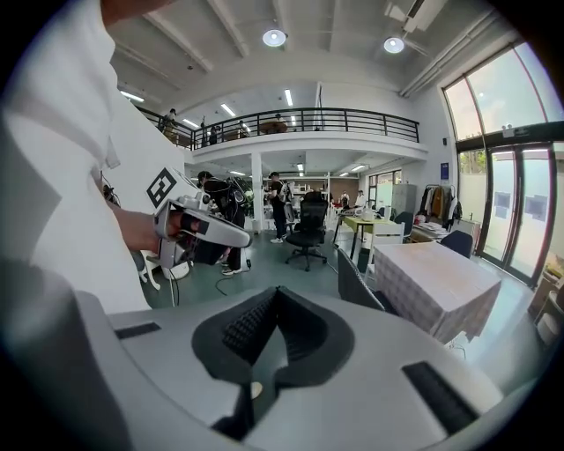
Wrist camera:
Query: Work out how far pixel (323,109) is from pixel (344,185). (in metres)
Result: ~3.372 metres
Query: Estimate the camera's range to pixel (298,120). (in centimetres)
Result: Estimated at 359.1 centimetres.
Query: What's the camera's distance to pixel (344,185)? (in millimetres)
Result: That's 5608 millimetres.
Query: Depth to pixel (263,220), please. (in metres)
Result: Somewhere near 4.100 metres.
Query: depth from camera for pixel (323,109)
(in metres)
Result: It's 3.127 metres away.
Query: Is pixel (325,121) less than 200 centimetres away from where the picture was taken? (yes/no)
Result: no
